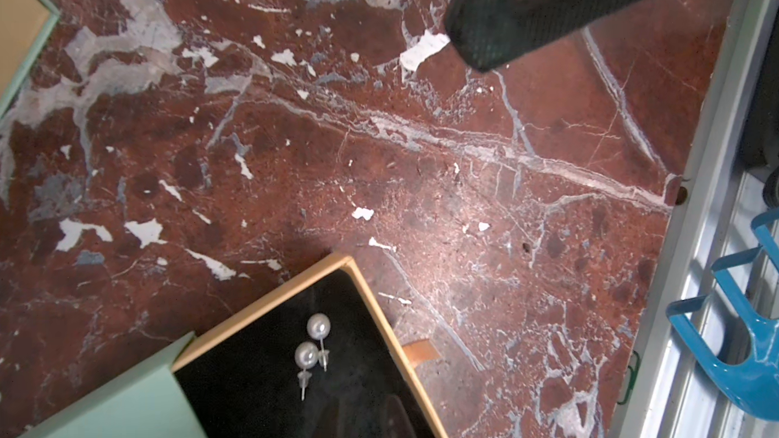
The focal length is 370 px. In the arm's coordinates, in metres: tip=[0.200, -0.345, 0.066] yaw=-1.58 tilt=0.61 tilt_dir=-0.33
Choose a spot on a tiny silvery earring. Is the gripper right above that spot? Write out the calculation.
Tiny silvery earring: pixel (316, 323)
Where the gripper would land: (343, 376)
Offset right in the image: about -0.010 m
Offset up in the image: about 0.018 m
Image right, in the arm's axes = (cos(yaw), sin(yaw)) = (cos(-1.58), sin(-1.58)) = (-0.009, -1.000)
Image up, in the arm's axes = (-sin(yaw), cos(yaw)) = (1.000, -0.009)
Move = offset right * image right + offset up * image up = -0.010 * (-0.009, -1.000) + 0.018 * (1.000, -0.009) = (0.018, 0.010) m
Target = tip + move = (0.200, -0.345) + (0.018, 0.010) = (0.218, -0.335) m
Distance to move = sqrt(0.018^2 + 0.010^2) = 0.021 m
Lined up (within 0.02 m)? 0.021 >= 0.02, so no
